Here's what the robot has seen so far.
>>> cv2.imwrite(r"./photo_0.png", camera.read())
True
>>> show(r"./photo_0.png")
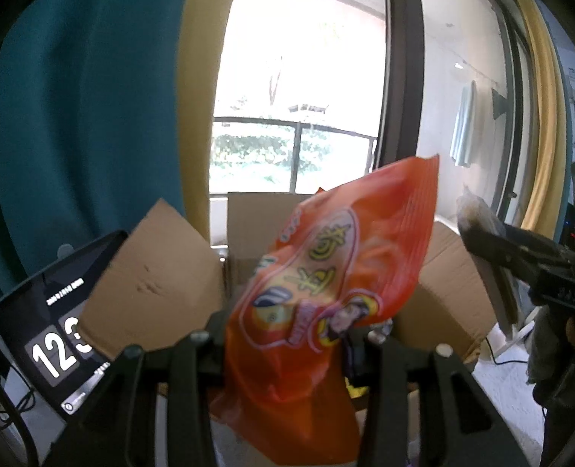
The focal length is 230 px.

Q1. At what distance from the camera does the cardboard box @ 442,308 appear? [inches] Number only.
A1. 9.6

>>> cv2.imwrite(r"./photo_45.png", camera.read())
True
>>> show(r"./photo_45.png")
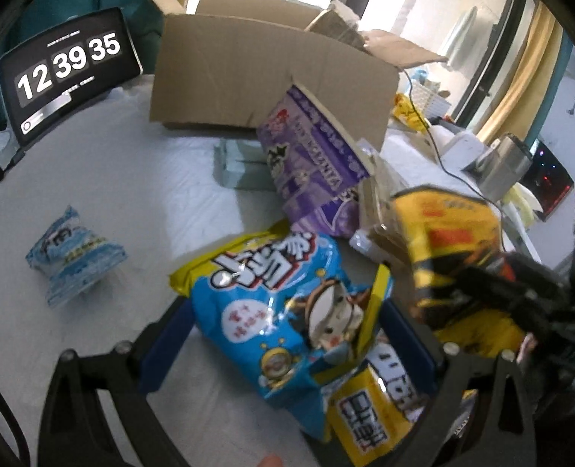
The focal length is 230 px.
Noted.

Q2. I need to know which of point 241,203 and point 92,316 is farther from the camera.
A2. point 241,203

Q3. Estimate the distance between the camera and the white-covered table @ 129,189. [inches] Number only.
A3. 6.1

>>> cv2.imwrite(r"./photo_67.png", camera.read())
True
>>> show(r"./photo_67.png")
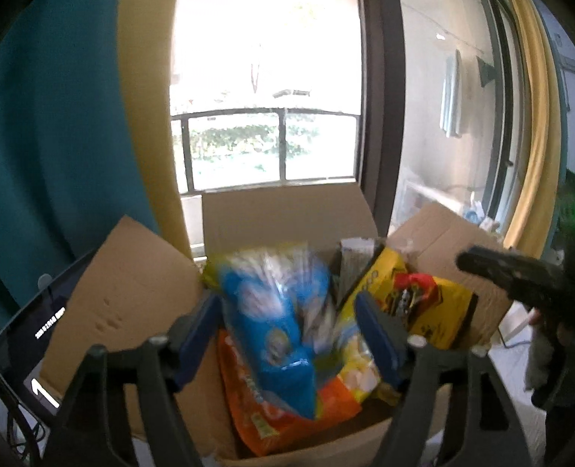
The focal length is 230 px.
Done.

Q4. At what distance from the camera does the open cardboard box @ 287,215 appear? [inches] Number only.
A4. 13.1

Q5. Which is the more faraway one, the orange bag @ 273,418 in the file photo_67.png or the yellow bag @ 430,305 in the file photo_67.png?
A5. yellow bag

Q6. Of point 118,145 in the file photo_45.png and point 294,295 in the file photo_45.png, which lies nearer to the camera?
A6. point 294,295 in the file photo_45.png

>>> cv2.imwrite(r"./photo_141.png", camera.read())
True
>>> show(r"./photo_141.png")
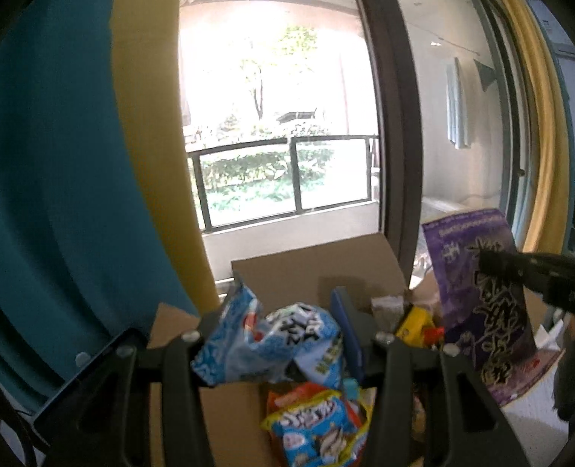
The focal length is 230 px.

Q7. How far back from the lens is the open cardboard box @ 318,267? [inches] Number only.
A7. 13.3

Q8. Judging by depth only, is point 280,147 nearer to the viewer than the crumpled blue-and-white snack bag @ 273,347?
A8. no

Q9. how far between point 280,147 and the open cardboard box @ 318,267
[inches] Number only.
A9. 60.7

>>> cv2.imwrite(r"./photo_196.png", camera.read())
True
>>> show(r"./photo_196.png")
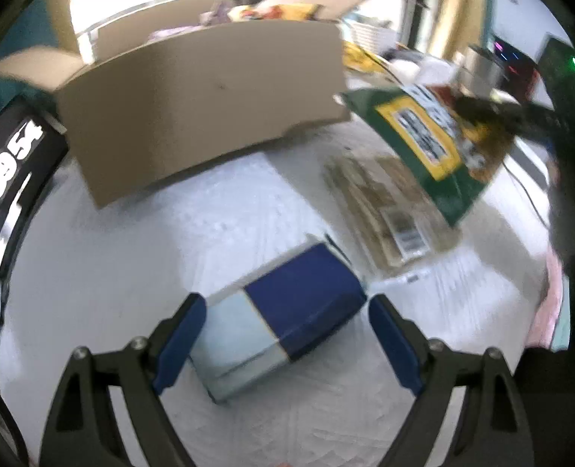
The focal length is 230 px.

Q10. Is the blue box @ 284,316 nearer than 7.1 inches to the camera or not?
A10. yes

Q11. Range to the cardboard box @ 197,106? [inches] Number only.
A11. 5.2

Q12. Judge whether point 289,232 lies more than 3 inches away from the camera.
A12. yes

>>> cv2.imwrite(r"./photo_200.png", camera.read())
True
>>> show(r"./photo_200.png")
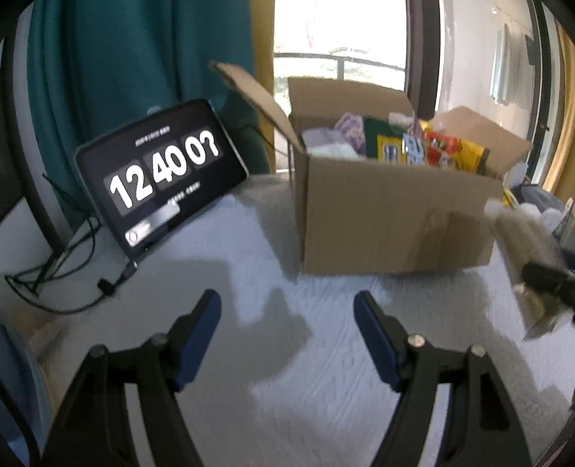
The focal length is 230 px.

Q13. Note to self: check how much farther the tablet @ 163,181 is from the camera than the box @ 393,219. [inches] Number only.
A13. 3.4

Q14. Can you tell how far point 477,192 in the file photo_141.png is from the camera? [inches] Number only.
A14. 48.7

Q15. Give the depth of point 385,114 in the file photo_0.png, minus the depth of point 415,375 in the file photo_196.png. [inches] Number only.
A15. 13.8

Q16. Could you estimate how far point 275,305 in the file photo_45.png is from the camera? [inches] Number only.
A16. 3.8

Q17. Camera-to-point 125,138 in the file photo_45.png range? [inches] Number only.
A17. 7.4

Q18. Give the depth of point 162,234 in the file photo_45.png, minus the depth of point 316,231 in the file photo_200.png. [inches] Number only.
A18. -2.3

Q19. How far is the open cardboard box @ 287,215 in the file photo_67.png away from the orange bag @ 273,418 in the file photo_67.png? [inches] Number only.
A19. 10.2

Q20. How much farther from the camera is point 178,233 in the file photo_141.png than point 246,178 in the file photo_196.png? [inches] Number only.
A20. 1.3

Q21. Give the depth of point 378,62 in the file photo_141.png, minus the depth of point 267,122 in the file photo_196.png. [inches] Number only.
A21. 6.5

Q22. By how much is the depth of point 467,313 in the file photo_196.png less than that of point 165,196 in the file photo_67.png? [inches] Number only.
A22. 5.0

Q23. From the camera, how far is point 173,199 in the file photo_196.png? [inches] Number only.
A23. 6.9

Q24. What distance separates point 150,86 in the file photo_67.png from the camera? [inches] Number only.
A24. 6.7

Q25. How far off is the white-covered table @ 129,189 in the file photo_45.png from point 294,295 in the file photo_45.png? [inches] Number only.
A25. 6.2

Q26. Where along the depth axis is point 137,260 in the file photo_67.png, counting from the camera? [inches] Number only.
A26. 7.0

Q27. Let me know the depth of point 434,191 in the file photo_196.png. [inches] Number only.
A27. 4.6

